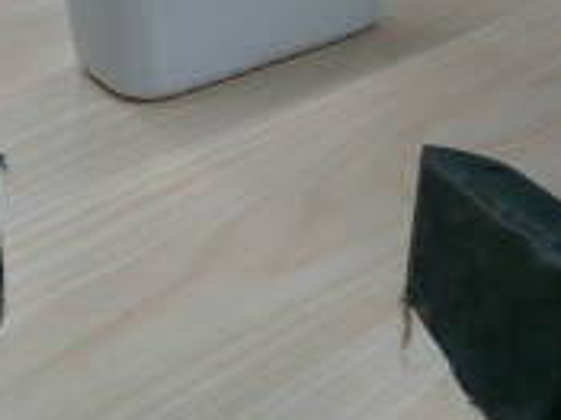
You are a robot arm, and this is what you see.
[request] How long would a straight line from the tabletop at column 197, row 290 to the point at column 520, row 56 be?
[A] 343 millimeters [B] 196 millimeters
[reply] B
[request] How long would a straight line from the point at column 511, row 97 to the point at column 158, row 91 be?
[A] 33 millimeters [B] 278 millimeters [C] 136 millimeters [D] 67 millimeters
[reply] C
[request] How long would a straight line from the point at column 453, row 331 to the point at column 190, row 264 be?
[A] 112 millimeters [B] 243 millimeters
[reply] A
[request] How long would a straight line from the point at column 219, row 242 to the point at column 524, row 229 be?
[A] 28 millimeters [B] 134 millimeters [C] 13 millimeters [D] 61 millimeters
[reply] B
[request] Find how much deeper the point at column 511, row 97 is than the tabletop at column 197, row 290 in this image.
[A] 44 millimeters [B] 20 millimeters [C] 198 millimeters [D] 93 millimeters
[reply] D
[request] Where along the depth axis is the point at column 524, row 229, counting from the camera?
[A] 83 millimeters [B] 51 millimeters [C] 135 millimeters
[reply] A
